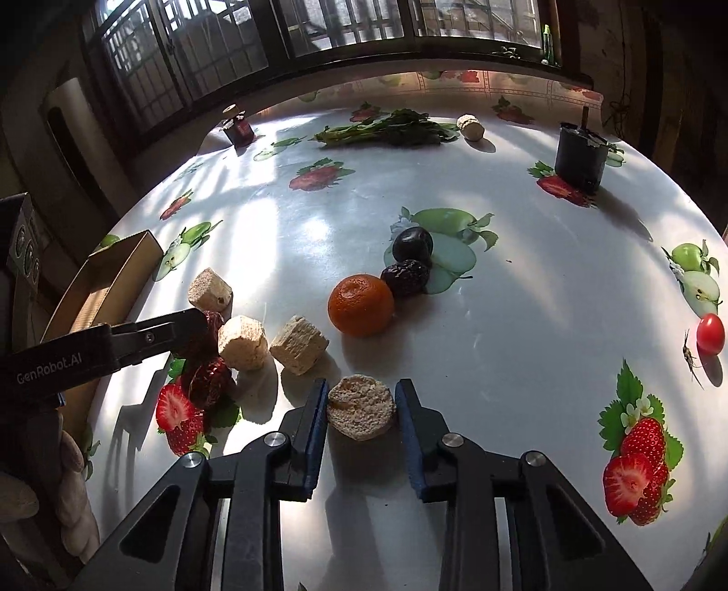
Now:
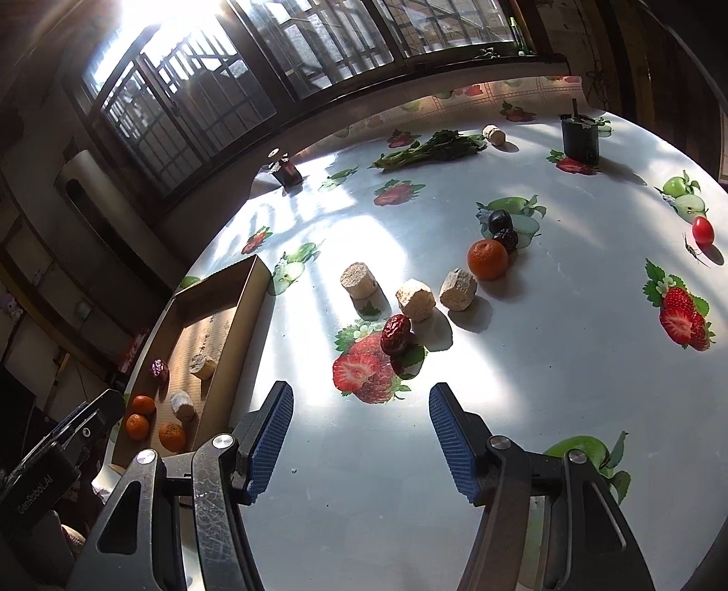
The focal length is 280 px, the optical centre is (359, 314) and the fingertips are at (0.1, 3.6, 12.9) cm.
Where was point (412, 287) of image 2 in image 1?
[231, 332]
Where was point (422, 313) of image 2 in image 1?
[247, 364]
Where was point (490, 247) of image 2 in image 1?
[364, 290]
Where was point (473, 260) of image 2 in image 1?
[333, 305]
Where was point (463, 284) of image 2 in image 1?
[297, 344]
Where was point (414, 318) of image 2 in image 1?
[236, 367]
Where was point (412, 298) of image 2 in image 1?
[228, 346]
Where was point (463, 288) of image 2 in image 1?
[295, 350]
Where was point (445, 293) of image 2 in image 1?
[273, 349]
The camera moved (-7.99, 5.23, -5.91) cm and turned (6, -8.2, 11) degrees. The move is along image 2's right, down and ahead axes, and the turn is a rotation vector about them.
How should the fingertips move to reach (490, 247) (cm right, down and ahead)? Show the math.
Match in image 1: (364, 290)
Lens distortion: too large to triangulate
Estimated depth ~ 19.2 cm
Right of the camera ~ 9.9 cm
Down from the camera ~ -5.1 cm
Offset = (right, down, depth) - fingertips = (9.9, -5.1, 19.2) - (0.1, 3.6, 12.9) = (9.8, -8.7, 6.3) cm
Between the fingers? no
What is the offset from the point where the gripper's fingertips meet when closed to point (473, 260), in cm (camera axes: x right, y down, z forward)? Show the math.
Match in image 1: (333, 305)
Lens distortion: too large to triangulate
Estimated depth ~ 20.0 cm
Right of the camera ~ 8.7 cm
Down from the camera ~ -4.1 cm
Offset = (right, down, depth) - fingertips = (8.7, -4.1, 20.0) - (0.1, 3.6, 12.9) = (8.6, -7.7, 7.1) cm
Between the fingers? no
